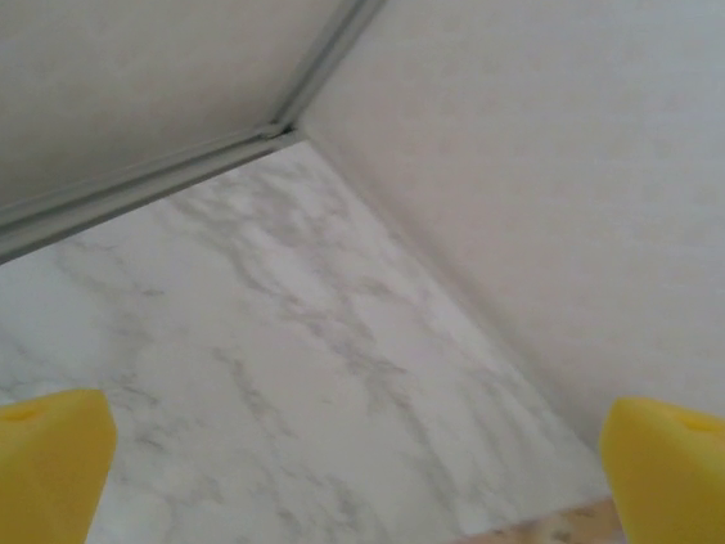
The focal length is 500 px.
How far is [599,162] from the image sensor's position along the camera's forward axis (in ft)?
1.812

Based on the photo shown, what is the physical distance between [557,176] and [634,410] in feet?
1.777

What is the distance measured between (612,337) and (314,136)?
1.544 ft

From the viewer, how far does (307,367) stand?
463 millimetres

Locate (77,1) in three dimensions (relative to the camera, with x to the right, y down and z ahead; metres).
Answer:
(-0.170, -0.161, 0.291)

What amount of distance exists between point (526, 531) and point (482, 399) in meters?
0.308

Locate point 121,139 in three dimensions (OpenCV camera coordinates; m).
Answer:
(-0.218, -0.119, 0.444)

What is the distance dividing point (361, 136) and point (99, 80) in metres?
0.367

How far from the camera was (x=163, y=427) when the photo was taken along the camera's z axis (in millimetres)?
353

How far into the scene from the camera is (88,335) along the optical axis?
0.355 metres

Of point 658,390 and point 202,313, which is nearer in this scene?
point 202,313

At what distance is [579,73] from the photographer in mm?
526

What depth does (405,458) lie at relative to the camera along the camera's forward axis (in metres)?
0.475

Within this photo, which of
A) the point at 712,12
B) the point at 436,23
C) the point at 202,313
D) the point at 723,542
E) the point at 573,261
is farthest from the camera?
the point at 573,261

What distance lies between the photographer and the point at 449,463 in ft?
1.662

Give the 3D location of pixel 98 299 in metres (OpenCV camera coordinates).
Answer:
(-0.200, 0.020, 0.374)

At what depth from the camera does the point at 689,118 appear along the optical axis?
19.61 inches

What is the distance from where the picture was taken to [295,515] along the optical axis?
37.8cm

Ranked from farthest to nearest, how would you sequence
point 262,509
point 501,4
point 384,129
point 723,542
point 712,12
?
1. point 384,129
2. point 501,4
3. point 712,12
4. point 262,509
5. point 723,542

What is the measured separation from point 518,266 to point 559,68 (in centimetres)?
24.1

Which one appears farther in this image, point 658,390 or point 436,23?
point 658,390

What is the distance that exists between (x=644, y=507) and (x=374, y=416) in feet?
1.349
